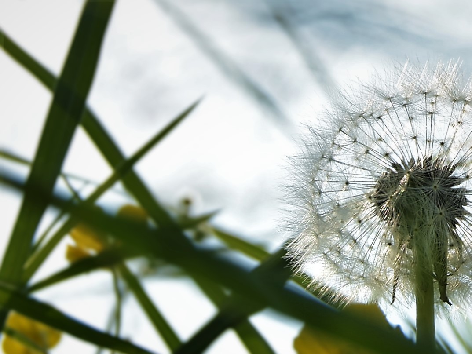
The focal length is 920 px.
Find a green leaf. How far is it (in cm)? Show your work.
Location: (99, 192)
Endpoints: (22, 280), (198, 100)
Size in pixels = sqrt((198 - 22)^2 + (280 - 100)^2) = 252 px
True size: about 5.5 cm
Distance from the camera = focal length * true size / size in pixels = 920 * 5.5 / 252 = 20.1 cm
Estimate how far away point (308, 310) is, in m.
0.102
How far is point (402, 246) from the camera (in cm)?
21.2
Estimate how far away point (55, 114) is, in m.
0.181
